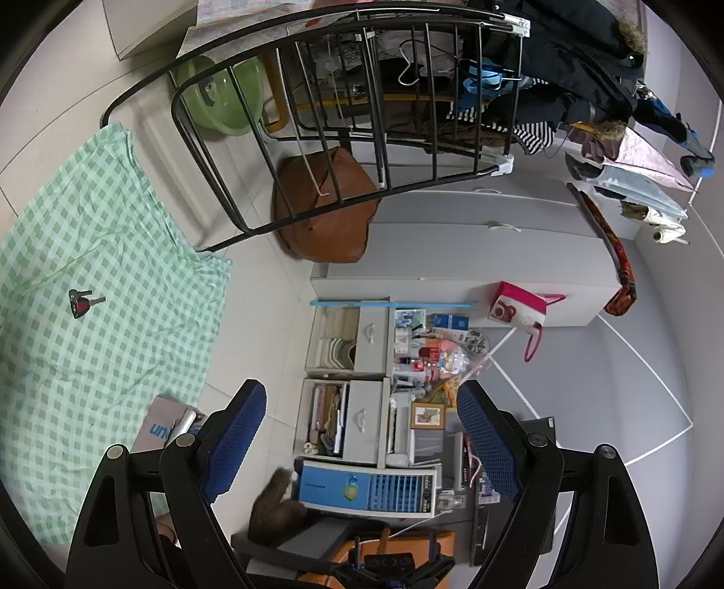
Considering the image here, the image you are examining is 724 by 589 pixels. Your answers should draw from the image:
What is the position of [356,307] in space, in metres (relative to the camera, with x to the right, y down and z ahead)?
(-0.036, -0.005, 1.674)

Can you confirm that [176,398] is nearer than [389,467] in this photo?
Yes

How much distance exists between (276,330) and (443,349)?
1.002 m

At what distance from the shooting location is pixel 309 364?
5.010ft

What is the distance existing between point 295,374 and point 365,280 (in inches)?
24.13

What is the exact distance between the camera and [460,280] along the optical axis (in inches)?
56.39

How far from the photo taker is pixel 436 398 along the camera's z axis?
5.238ft

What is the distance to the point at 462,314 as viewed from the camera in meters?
1.705

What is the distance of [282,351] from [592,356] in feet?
7.270

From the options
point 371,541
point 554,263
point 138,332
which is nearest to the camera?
point 138,332

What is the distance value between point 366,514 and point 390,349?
2.948ft

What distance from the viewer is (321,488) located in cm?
119.9

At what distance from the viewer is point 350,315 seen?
5.399 ft

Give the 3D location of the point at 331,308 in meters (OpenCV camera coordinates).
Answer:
(-0.185, -0.003, 1.685)

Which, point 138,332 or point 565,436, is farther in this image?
point 565,436

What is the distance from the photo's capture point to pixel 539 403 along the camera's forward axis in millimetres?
1585

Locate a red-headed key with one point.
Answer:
[83,302]

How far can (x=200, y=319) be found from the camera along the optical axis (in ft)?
2.225
